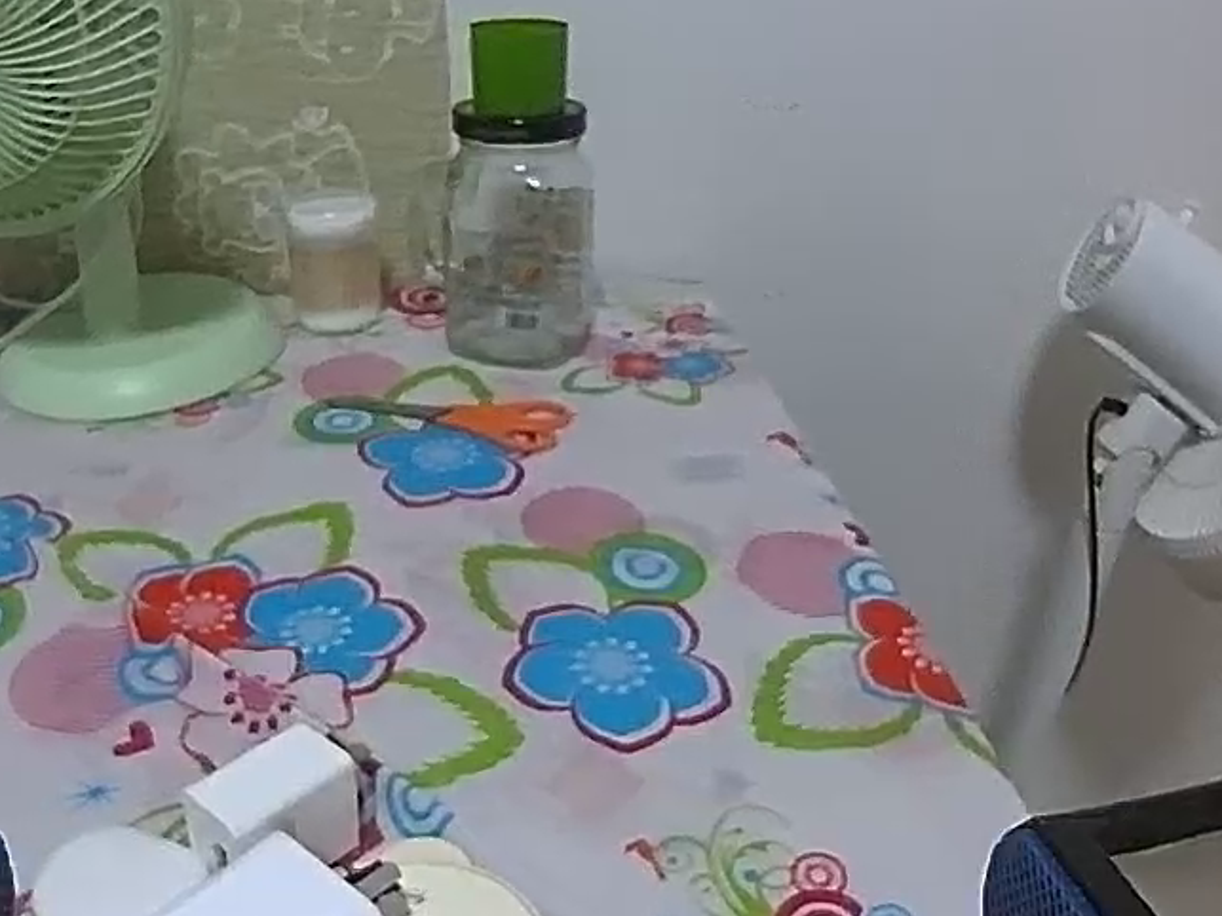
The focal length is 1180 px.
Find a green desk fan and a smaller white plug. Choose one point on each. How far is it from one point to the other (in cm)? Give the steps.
Green desk fan: at (12, 99), depth ≈ 47.3 cm
Smaller white plug: at (268, 795), depth ≈ 31.7 cm
Difference in the image plane ≈ 30.1 cm
Depth difference = 47.3 − 31.7 = 15.6 cm
Total distance = √(difference in the image plane² + depth difference²) = √(30.1² + 15.6²) = 33.9 cm
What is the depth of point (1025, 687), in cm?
101.0
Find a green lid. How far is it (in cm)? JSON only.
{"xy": [519, 69], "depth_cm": 57.4}
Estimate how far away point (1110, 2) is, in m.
0.701
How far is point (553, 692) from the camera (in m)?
0.410
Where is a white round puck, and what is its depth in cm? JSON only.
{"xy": [109, 888], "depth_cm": 31.1}
